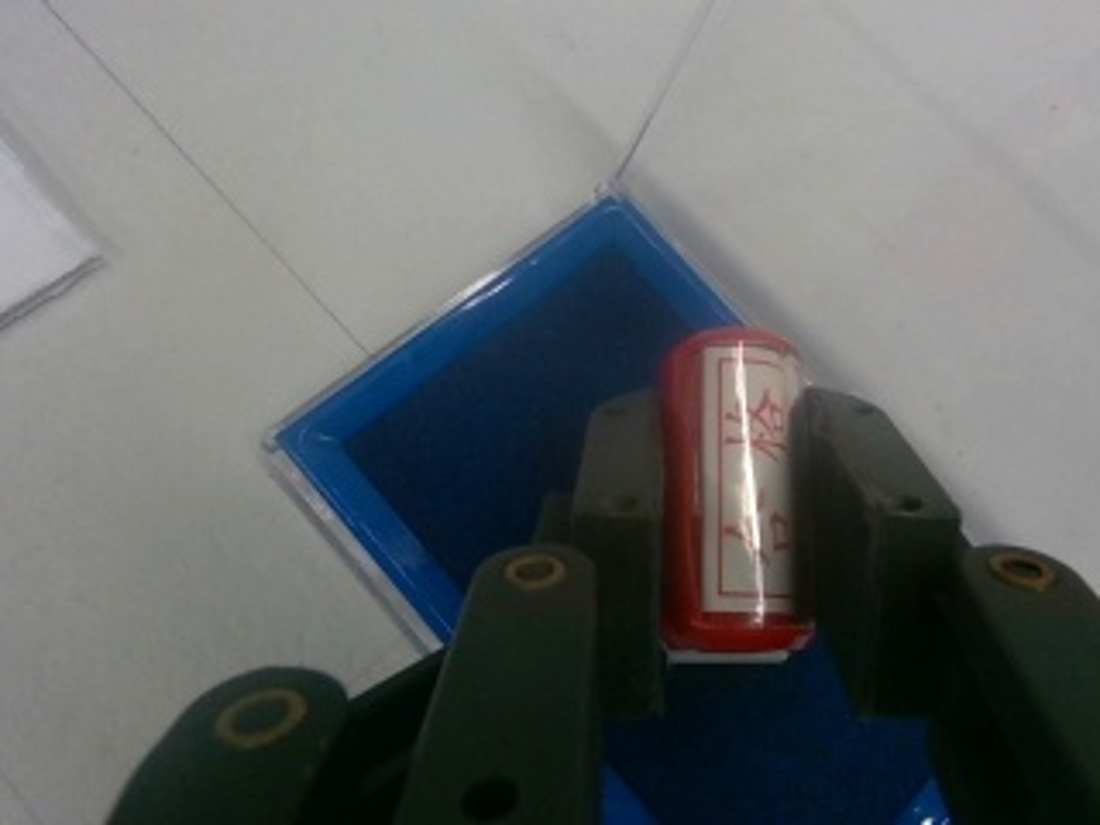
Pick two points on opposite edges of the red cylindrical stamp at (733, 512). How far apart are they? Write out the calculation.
Real size: about 4.0 cm
Edges: (728, 328), (737, 651)
Size in the image = sqrt((737 - 728)^2 + (651 - 328)^2) = 323 px
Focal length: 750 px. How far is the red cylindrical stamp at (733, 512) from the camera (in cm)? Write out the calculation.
Depth = focal length * real size / size in the image = 750 * 4.0 / 323 = 9.3 cm
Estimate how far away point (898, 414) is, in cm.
17.1
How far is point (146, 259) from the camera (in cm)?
15.4
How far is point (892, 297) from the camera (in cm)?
17.9
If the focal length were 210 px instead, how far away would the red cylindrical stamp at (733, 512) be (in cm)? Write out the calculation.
Depth = focal length * real size / size in the image = 210 * 4.0 / 323 = 2.6 cm
